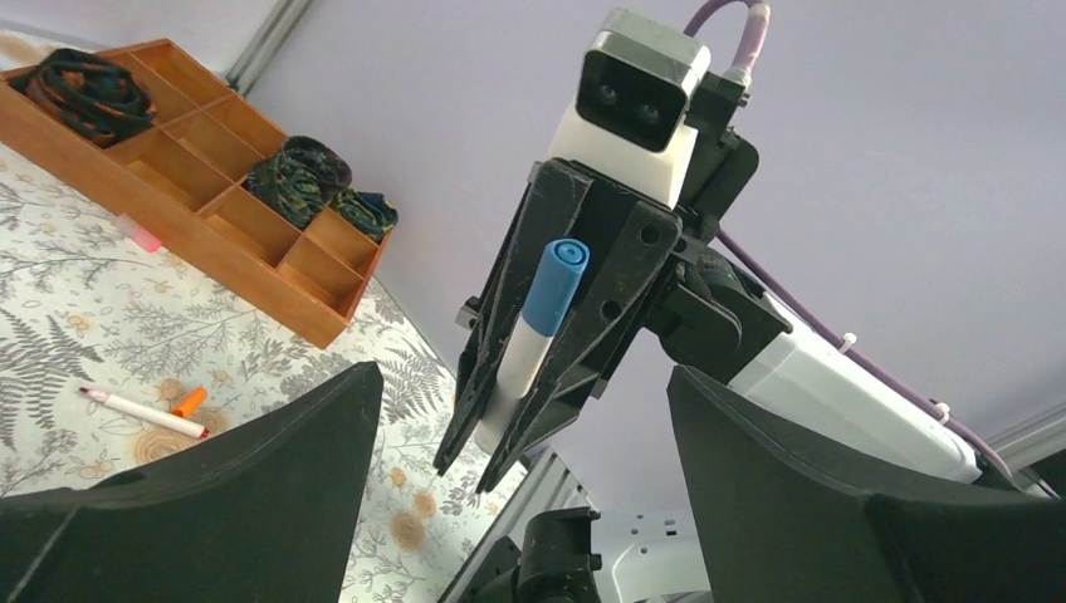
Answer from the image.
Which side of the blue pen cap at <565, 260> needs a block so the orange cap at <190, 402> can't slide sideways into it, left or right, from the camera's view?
left
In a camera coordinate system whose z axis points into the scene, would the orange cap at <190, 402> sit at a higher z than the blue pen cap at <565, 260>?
yes
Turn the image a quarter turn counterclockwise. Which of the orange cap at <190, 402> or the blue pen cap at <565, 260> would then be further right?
the orange cap
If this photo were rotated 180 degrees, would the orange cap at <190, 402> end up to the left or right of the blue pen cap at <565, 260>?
right
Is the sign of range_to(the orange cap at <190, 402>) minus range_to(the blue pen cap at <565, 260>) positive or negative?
positive
